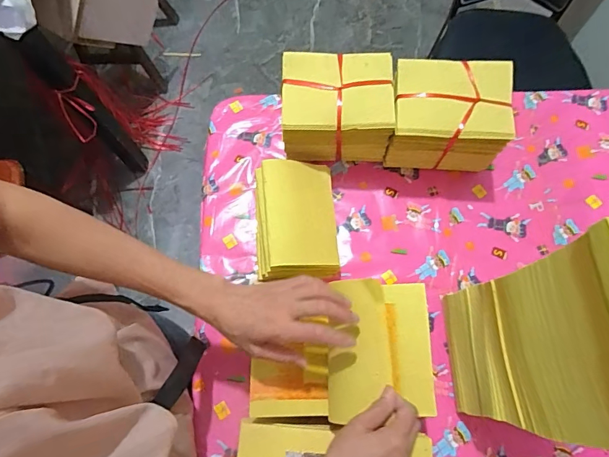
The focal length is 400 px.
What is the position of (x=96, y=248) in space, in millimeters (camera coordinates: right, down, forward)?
(-200, 19, 389)

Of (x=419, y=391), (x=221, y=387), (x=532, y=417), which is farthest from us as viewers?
(x=221, y=387)

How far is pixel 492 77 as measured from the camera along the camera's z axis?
56.6 cm

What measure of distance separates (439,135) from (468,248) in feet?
0.645

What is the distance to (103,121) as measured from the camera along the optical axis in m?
1.283

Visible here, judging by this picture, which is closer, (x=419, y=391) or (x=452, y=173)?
(x=419, y=391)

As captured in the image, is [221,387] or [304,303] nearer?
[304,303]

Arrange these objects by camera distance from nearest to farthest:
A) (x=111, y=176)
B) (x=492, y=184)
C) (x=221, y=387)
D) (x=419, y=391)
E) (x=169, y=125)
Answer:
(x=419, y=391), (x=221, y=387), (x=492, y=184), (x=169, y=125), (x=111, y=176)

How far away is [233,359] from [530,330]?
15.57 inches

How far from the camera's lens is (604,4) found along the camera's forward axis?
1.073 m

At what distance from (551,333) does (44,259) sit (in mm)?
478

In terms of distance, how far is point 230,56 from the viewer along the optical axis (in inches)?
63.22

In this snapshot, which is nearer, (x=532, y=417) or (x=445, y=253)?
(x=532, y=417)

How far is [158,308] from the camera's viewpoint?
0.688 m

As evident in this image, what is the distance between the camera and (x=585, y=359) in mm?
341

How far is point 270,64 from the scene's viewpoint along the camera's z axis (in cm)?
164.5

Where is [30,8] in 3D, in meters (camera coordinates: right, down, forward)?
(-0.573, -0.459, 0.845)

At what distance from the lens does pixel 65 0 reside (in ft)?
3.593

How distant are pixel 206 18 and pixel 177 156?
0.609 metres

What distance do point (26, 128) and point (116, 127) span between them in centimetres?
55.3

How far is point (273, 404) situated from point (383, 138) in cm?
39.1

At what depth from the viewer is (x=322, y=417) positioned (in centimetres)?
51.9

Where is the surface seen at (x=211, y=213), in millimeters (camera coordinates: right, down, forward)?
(-152, -24, 663)
